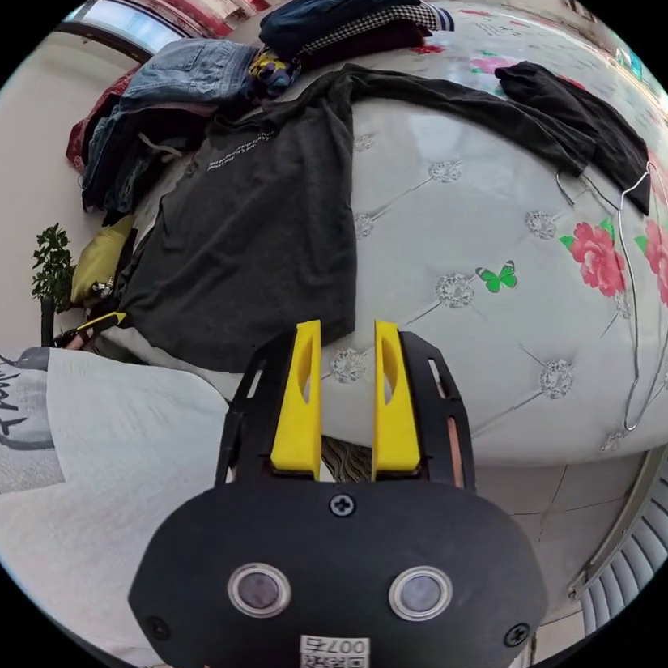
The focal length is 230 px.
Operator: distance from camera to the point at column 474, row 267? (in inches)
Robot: Estimated at 6.7in.
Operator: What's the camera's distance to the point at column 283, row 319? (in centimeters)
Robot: Somewhere near 23.4cm.
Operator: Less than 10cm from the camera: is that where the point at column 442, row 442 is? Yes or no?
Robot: yes
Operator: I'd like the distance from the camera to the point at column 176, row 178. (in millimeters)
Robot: The depth is 504mm.
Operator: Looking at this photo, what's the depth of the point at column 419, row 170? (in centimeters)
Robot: It's roughly 19.9cm from the lens.
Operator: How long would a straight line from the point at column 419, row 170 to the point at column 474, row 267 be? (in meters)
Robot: Somewhere around 0.127m.
